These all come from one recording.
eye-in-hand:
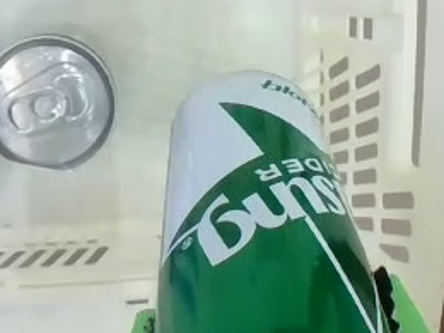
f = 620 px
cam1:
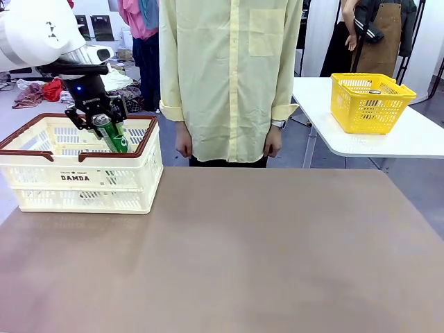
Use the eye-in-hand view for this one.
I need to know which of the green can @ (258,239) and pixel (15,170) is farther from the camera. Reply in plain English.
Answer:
From the camera's viewpoint, the farther of the green can @ (258,239) and pixel (15,170) is pixel (15,170).
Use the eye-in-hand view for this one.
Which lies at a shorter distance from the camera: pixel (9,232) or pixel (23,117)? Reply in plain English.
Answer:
Between pixel (9,232) and pixel (23,117), the one that comes first in depth is pixel (23,117).
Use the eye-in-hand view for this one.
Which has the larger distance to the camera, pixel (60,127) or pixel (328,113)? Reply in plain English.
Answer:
Of pixel (60,127) and pixel (328,113), the more distant from the viewpoint is pixel (328,113).
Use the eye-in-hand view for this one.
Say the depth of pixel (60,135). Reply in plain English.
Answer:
The estimated depth of pixel (60,135) from the camera is 227 mm.
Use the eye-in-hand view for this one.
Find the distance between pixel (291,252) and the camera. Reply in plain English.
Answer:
From where the picture was taken, pixel (291,252) is about 120 mm away.
